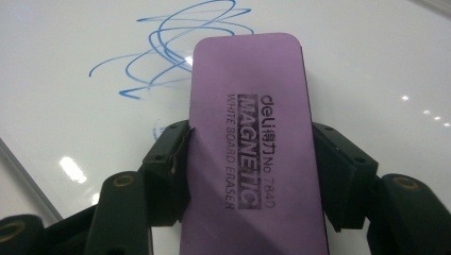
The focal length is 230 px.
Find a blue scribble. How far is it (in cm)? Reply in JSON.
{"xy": [216, 23], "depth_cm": 15.1}
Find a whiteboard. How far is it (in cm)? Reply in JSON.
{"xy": [96, 55], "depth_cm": 14.6}
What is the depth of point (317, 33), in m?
0.146
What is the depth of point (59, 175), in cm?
12.1
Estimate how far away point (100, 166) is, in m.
0.121
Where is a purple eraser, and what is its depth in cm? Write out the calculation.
Pixel: (252, 215)
Edge pixels: (189, 143), (313, 143)
Apparent size = 313 - 189 = 124 px
Physical size ≈ 4.4 cm
Distance from the camera = focal length × physical size / apparent size = 230 × 4.4 / 124 = 8.2 cm
